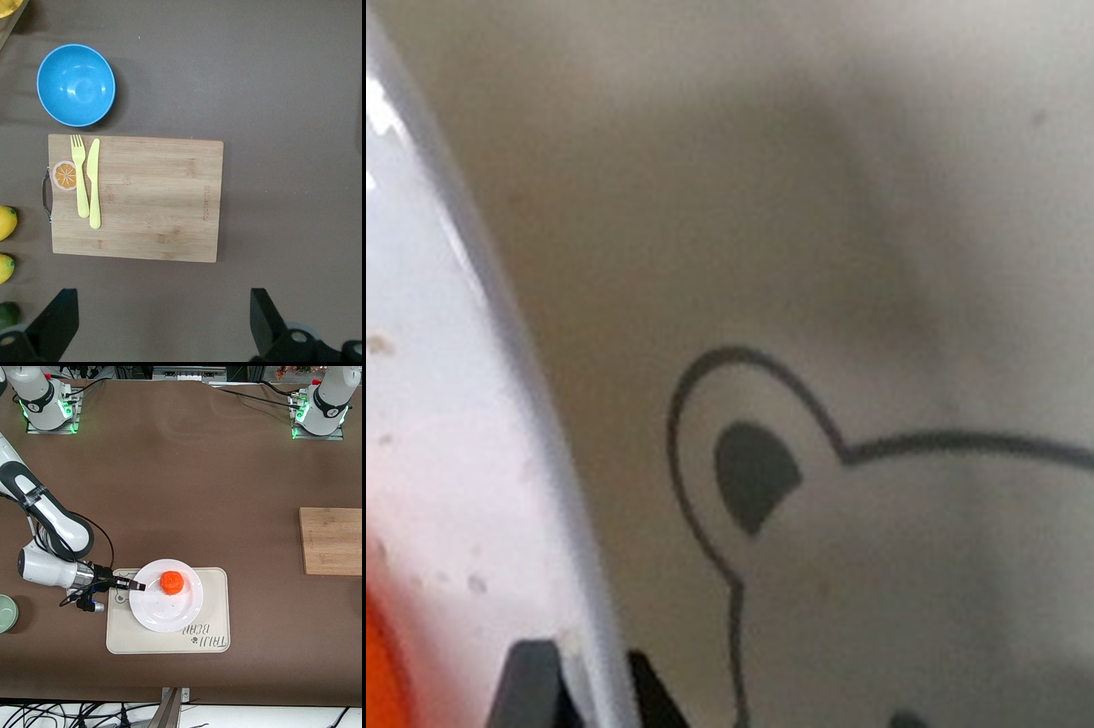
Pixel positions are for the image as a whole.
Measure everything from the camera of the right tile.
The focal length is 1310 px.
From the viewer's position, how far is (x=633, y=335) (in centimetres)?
18.1

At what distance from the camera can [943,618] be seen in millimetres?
153

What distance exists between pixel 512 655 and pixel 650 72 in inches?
2.89

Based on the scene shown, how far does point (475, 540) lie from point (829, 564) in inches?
2.11

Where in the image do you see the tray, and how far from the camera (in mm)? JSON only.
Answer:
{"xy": [1018, 8], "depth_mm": 123}

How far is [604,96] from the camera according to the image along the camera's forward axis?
6.78 inches

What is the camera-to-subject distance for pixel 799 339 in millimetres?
157

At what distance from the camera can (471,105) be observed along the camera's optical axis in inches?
7.73

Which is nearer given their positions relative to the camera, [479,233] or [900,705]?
[479,233]

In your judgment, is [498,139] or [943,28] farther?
[498,139]

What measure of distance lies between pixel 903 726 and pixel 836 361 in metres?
0.045

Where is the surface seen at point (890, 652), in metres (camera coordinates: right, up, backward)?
(0.019, -0.034, -0.161)

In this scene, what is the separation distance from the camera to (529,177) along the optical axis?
190mm

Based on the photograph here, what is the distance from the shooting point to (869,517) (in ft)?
0.514

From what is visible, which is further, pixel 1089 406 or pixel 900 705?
pixel 900 705

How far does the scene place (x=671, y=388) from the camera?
17.8 centimetres

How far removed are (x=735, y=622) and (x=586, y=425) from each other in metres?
0.036

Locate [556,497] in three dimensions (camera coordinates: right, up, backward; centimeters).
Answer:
(-1.5, -1.1, -11.5)
